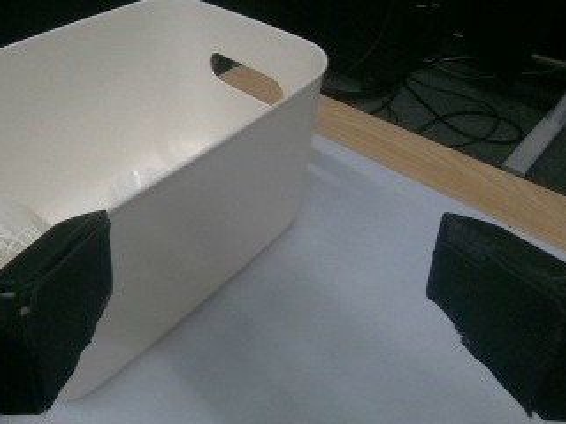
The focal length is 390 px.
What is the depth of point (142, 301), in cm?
21.8
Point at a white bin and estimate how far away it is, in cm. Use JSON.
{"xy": [87, 121], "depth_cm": 33.1}
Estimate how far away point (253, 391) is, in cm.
24.7
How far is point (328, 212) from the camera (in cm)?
34.4
